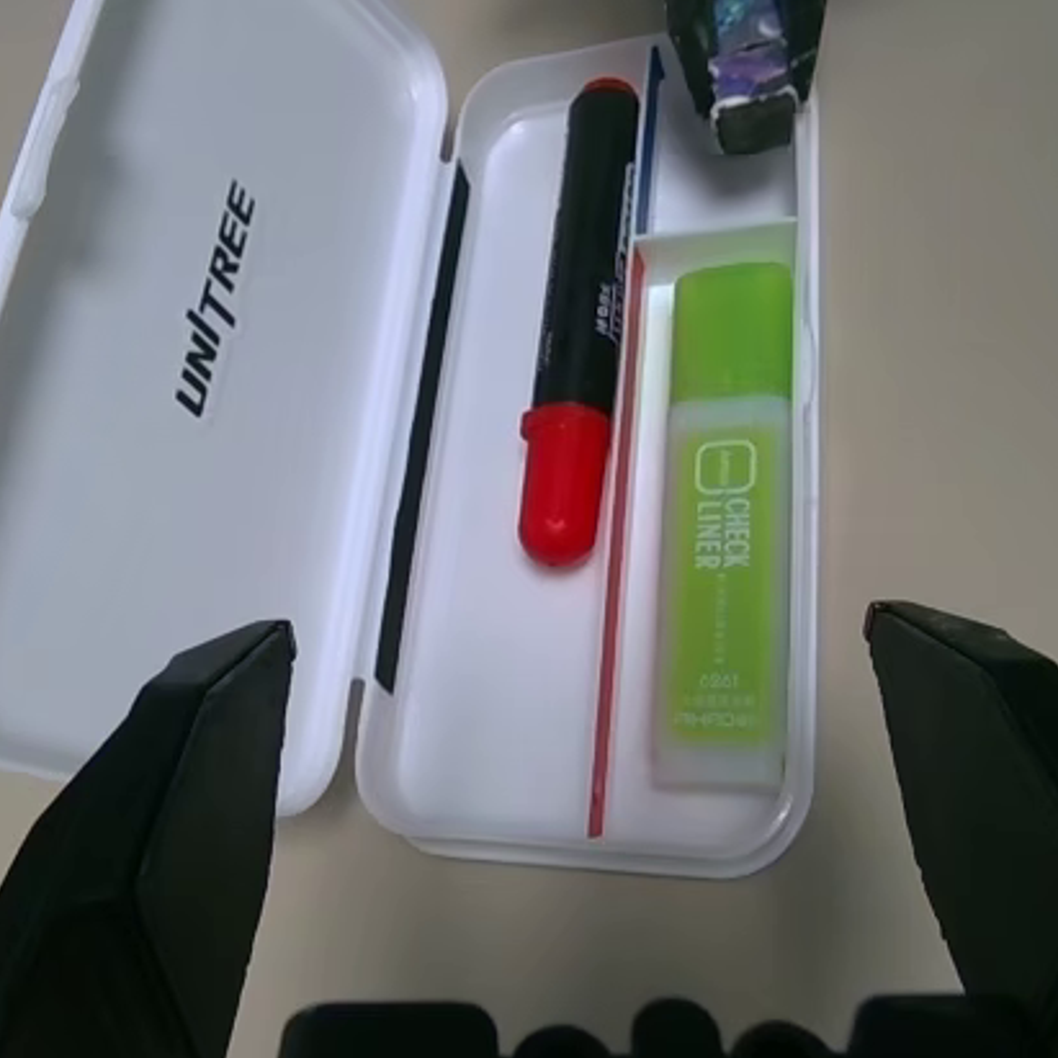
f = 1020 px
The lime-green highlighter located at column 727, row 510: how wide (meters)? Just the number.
0.024
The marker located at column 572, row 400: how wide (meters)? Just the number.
0.017
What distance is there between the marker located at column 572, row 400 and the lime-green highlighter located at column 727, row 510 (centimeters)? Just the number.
4.2
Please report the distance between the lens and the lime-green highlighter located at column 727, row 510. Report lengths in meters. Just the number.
0.200
